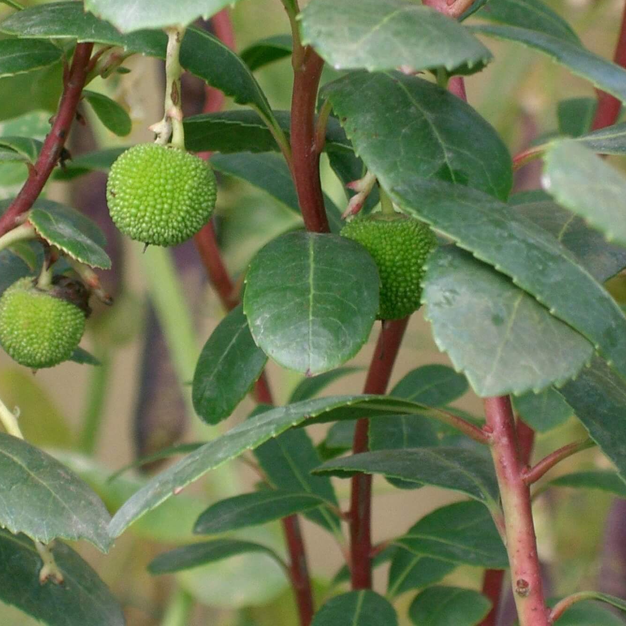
Prompt: Calculate the distance from the bumpy textured fruit at (160, 194) to the red stem at (360, 445). No need to be exact. Say it as you would aloud.
Response: Three inches.

Prompt: Say which is nearer to the lens: the pointed oval leaf at (4, 478) or the red stem at (360, 445).
Response: The pointed oval leaf.

Prompt: How far away from the viewer does the bumpy textured fruit at (160, 194) sit? No need to be exact. Say it as you would aloud.
Response: Nine inches.

